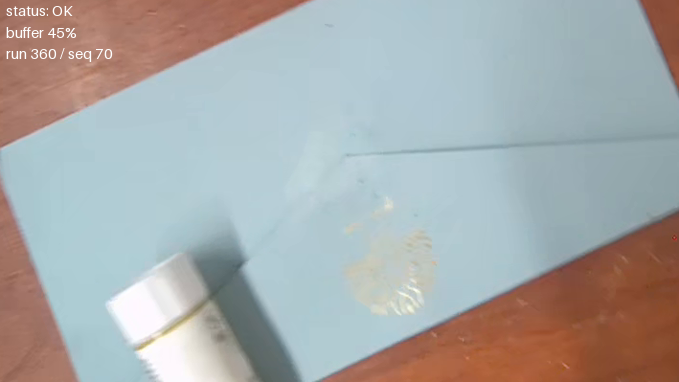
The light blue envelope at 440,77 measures 0.11 metres across.
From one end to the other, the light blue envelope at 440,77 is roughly 0.22 metres.
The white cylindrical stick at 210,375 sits 0.20 metres from the camera.
